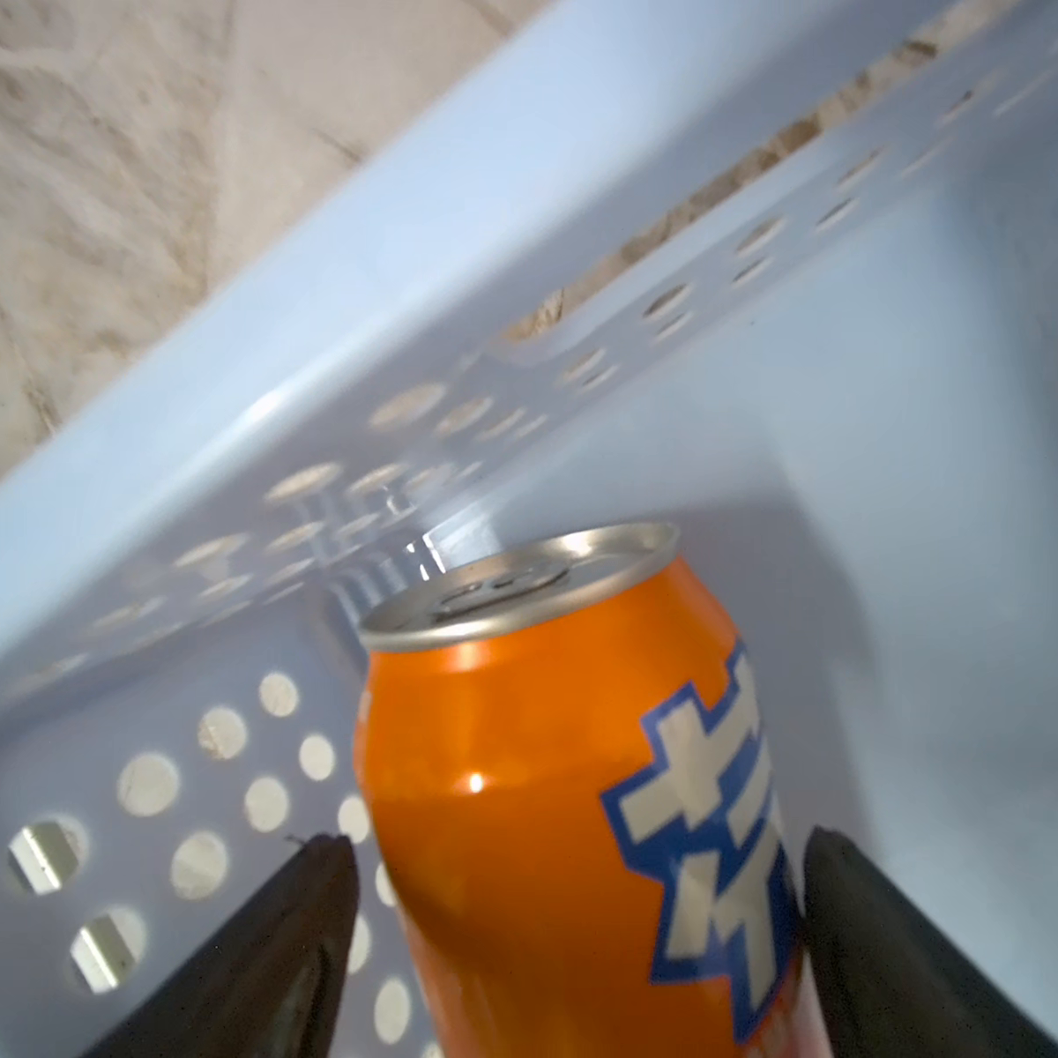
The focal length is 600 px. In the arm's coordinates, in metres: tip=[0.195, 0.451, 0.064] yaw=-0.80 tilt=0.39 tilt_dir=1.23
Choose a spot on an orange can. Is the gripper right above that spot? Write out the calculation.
Orange can: at (565, 773)
Going straight down, the gripper lands at: (582, 865)
Offset right in the picture ≈ 0.002 m
Offset up in the picture ≈ 0.025 m
Picture right, in the arm's axes = (cos(yaw), sin(yaw)) = (cos(-0.80), sin(-0.80)) = (0.697, -0.717)
Picture up, in the arm's axes = (-sin(yaw), cos(yaw)) = (0.717, 0.697)
Move = offset right * picture right + offset up * picture up = 0.002 * (0.697, -0.717) + 0.025 * (0.717, 0.697) = (0.019, 0.016) m
Goal = tip + move = (0.195, 0.451) + (0.019, 0.016) = (0.214, 0.467) m
Distance to move = sqrt(0.019^2 + 0.016^2) = 0.025 m
Lined up (within 0.02 m)? 0.025 >= 0.02, so no
